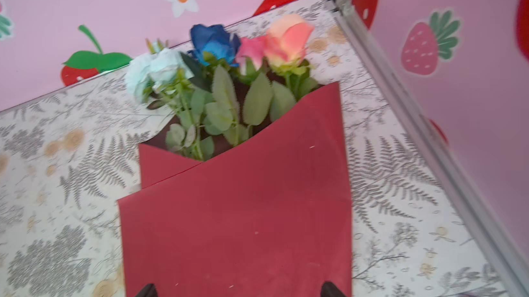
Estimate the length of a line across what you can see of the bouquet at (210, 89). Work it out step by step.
Physical span: about 25.4 cm
Edge pixels: (148, 108), (307, 60)
Apparent span = sqrt((307 - 148)^2 + (108 - 60)^2) = 166 px
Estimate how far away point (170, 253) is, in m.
0.239
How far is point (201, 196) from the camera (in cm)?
25.9
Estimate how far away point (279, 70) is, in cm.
30.3
